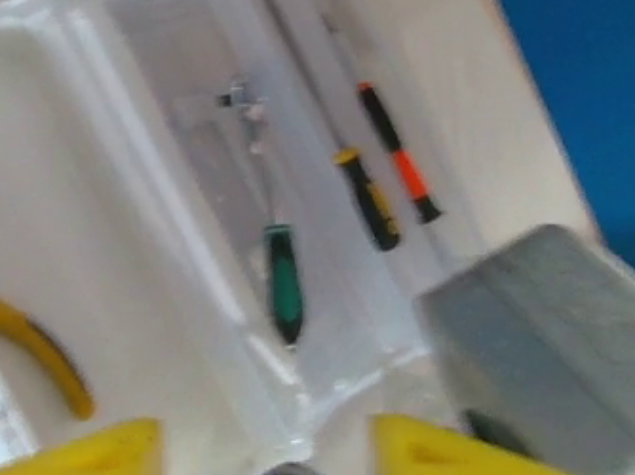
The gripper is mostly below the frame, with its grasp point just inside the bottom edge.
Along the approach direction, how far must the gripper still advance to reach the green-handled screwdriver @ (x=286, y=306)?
9.5 in
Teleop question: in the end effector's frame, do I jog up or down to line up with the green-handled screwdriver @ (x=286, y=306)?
down
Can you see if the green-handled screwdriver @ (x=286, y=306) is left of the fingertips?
no
